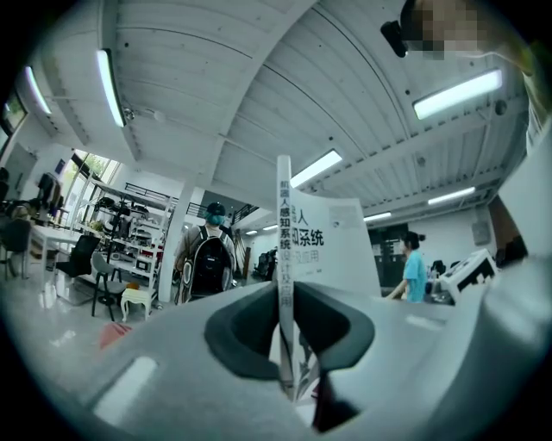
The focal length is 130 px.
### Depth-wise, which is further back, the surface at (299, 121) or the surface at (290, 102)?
The surface at (299, 121) is more distant.

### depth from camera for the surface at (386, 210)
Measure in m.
It's 2.9 m away.

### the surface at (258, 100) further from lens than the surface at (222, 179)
Nope.

